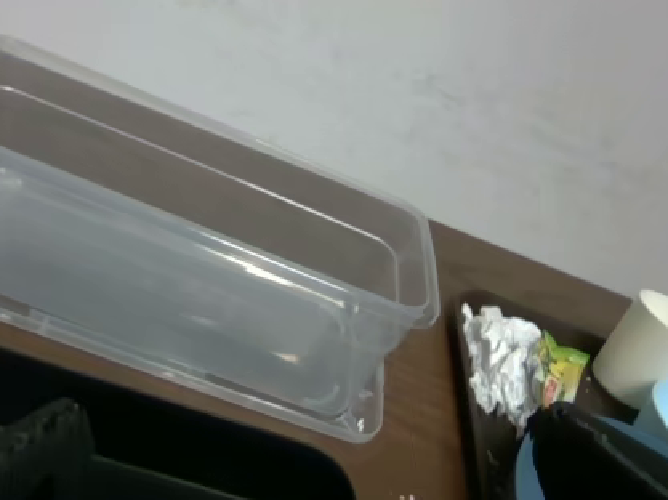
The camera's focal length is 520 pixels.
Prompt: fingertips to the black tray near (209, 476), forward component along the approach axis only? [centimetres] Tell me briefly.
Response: 10.2 cm along the approach axis.

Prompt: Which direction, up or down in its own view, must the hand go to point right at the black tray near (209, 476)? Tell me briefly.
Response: Camera frame says down.

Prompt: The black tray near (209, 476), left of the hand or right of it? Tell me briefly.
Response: Left, no doubt.

